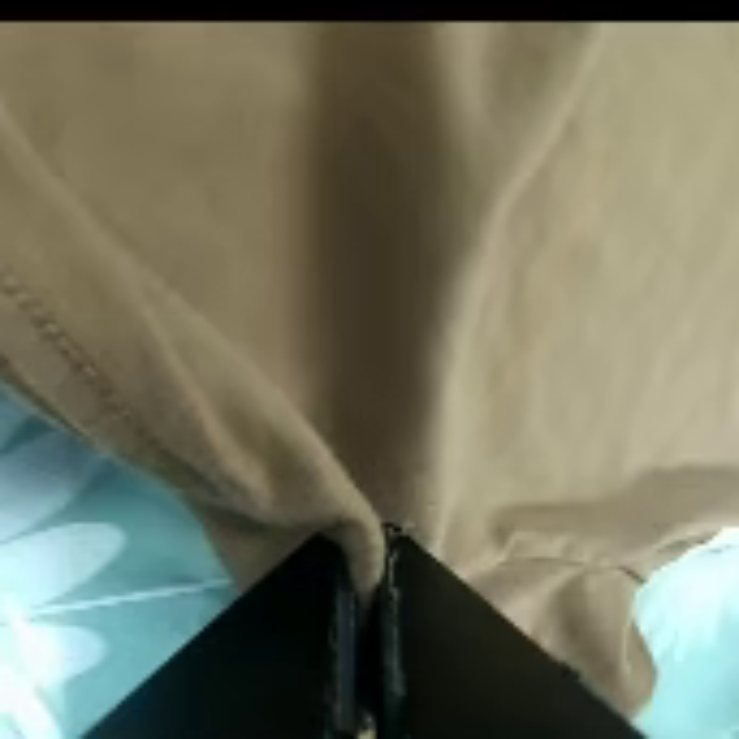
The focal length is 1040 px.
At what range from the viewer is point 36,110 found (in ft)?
0.47

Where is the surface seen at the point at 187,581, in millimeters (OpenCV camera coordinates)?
(-33, 39, 189)

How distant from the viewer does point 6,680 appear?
0.17m

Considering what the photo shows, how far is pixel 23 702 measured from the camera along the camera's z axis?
0.17m

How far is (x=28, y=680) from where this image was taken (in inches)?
6.85

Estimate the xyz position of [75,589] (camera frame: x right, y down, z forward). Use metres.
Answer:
(-0.050, 0.037, 0.175)

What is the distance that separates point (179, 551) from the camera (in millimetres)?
186

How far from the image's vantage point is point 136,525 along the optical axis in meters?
0.18

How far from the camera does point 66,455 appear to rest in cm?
16.5

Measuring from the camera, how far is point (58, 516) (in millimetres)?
168

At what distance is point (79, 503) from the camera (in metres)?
0.17

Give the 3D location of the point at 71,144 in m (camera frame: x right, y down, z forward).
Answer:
(-0.042, -0.032, 0.147)
